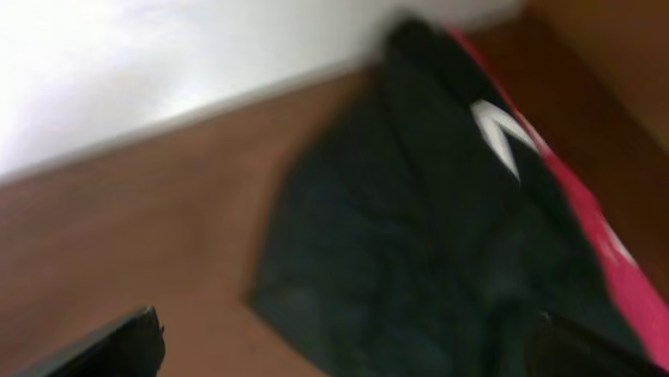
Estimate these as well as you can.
**Question:** So how far away from us is the spot at (538, 154) in this picture? Report lengths in m. Tell me briefly.
**Answer:** Depth: 0.369 m.

**Question:** What is the distance between the camera and the spot at (305, 262)? Report lengths in m. Tell me briefly.
**Answer:** About 0.361 m.

**Question:** Quick sanity check: the spot at (166, 303) more than 0.8 m out from the camera? Return a boolean.
**Answer:** false

**Question:** The spot at (339, 280) is how far from the camera? Report lengths in m. Tell me briefly.
**Answer:** About 0.349 m from the camera.

**Question:** What's the depth of the spot at (429, 4) in this frame? Report lengths in m. Tell me briefly.
**Answer:** 0.442 m or so.

**Question:** the depth at the spot at (133, 89)? Report lengths in m. Tell me briefly.
**Answer:** The camera is 0.400 m from the spot at (133, 89).

**Question:** What is the distance between the spot at (429, 4) and the spot at (133, 89), measured point to point? Report lengths in m. Tell me briefly.
**Answer:** Straight line: 0.337 m.

